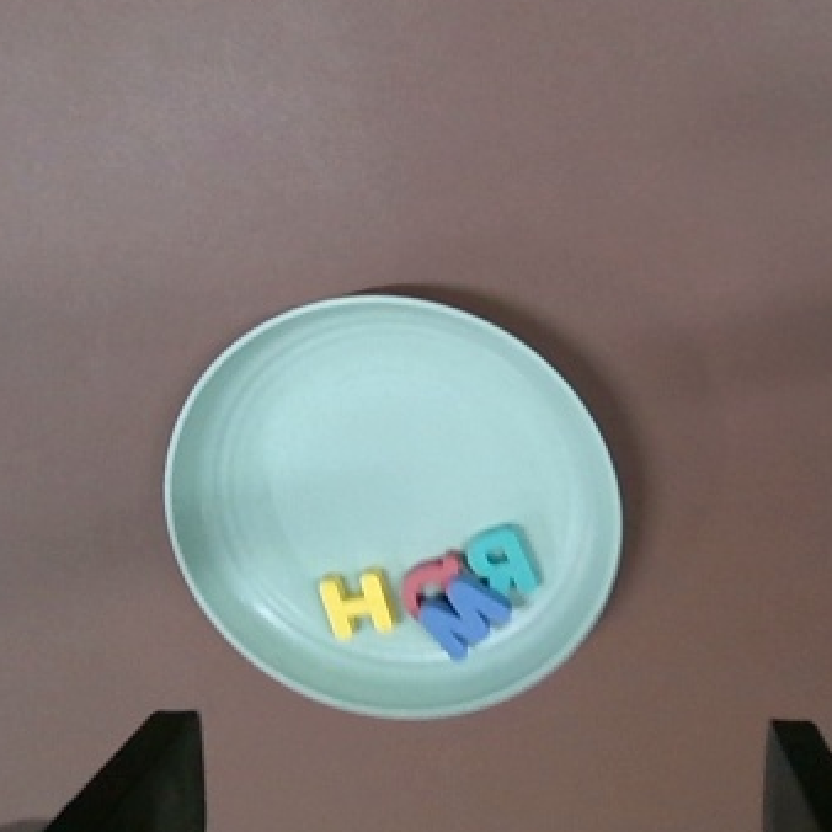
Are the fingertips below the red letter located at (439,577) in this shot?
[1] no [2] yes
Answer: [2]
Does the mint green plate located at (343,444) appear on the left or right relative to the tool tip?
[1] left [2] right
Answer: [1]
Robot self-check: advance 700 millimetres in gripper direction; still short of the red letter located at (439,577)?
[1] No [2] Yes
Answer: [1]
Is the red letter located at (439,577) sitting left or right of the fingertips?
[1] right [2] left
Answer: [2]
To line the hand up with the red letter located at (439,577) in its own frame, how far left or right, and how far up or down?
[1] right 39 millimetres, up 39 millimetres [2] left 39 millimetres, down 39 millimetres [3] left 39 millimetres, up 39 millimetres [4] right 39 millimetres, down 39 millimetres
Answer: [2]
